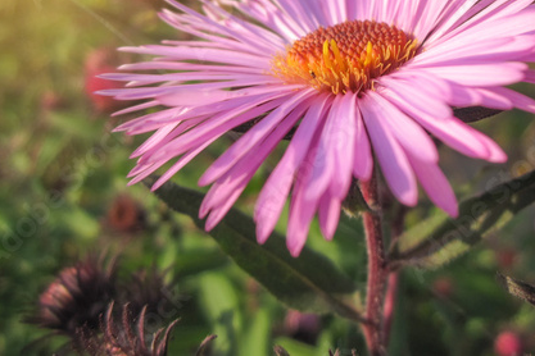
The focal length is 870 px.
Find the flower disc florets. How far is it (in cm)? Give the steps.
Position in the image: (345, 55)
Edges: (273, 69), (417, 42)
Size in the image = √((417 - 273)² + (69 - 42)²) = 147 px
Actual size ≈ 1.5 cm
Distance from the camera = focal length × actual size / size in the image = 870 × 1.5 / 147 = 8.9 cm
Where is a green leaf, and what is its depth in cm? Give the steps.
Position in the image: (271, 260)
Edges: (161, 188), (358, 314)
Size in the image = √((358 - 161)² + (314 - 188)²) = 234 px
Actual size ≈ 2.2 cm
Distance from the camera = focal length × actual size / size in the image = 870 × 2.2 / 234 = 8.2 cm
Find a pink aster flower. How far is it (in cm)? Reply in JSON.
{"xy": [347, 73], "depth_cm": 8.5}
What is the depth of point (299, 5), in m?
0.10
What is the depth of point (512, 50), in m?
0.07
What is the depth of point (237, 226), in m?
0.08
